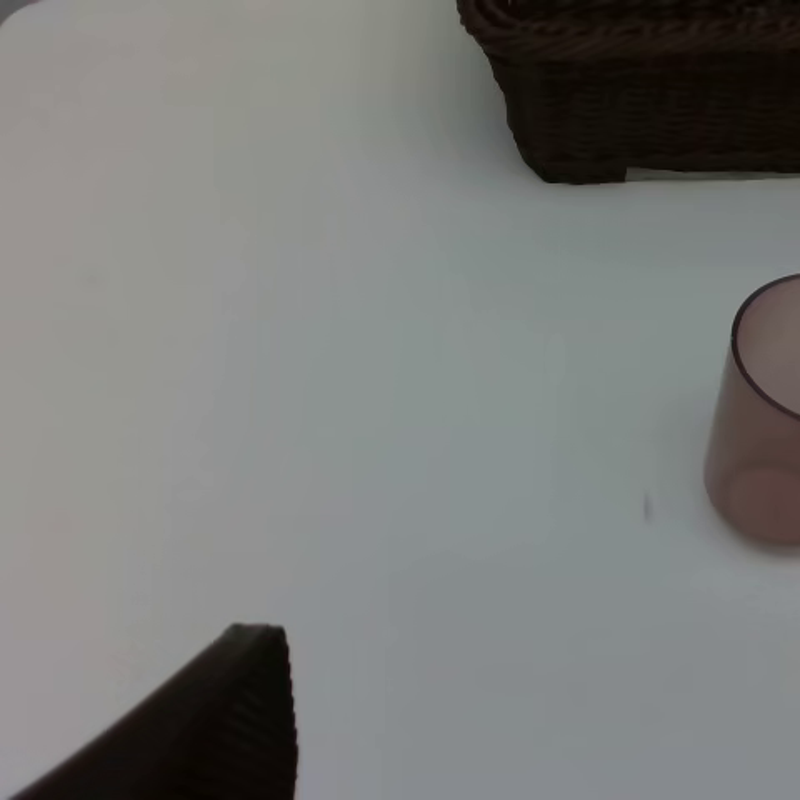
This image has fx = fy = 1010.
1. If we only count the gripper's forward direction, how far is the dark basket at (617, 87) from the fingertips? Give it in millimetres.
387 millimetres.
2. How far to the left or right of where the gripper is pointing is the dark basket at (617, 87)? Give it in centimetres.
Estimate: 3.4 centimetres right.
